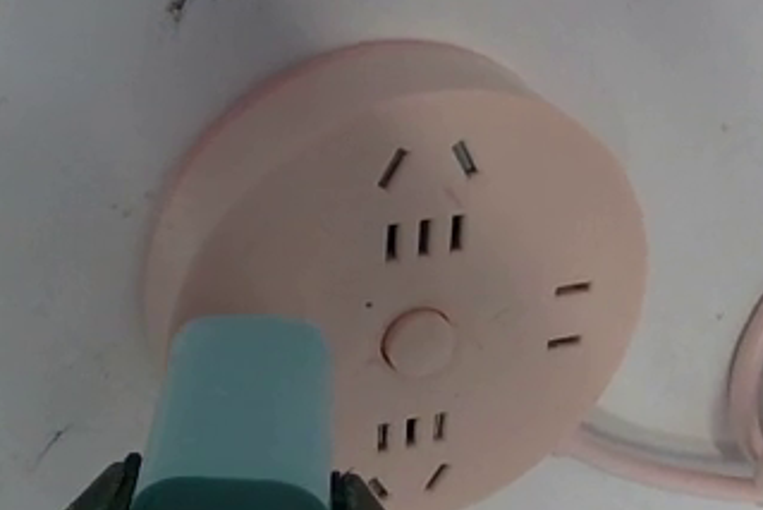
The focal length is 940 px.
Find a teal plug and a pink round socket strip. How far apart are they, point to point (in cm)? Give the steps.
Teal plug: pixel (230, 501), depth ≈ 12.6 cm
Pink round socket strip: pixel (391, 197), depth ≈ 16.6 cm
Difference in the image plane ≈ 5.5 cm
Depth difference = 16.6 - 12.6 = 4.0 cm
Total distance = √(difference in the image plane² + depth difference²) = √(5.5² + 4.0²) = 6.8 cm
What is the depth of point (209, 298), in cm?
16.8
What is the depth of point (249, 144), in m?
0.167
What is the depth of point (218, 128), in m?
0.179
